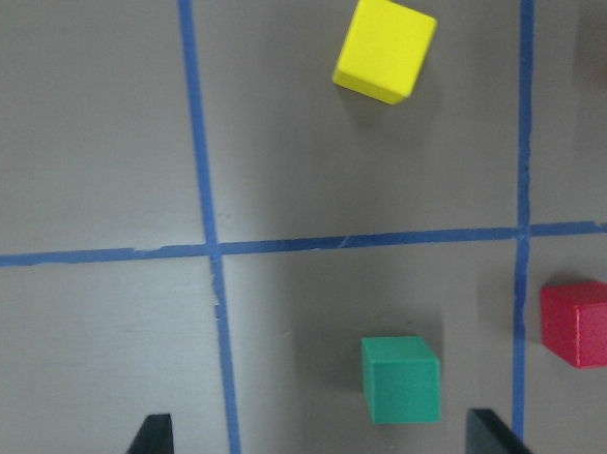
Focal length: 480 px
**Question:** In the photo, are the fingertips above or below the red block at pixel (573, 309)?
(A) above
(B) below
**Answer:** B

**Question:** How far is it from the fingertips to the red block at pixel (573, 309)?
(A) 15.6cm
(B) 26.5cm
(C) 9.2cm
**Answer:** B

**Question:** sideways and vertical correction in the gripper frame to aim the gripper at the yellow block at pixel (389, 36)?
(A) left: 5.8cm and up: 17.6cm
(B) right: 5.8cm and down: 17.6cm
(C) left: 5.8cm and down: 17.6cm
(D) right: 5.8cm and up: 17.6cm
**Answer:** D

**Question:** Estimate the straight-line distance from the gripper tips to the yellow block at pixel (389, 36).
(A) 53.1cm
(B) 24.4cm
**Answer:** B

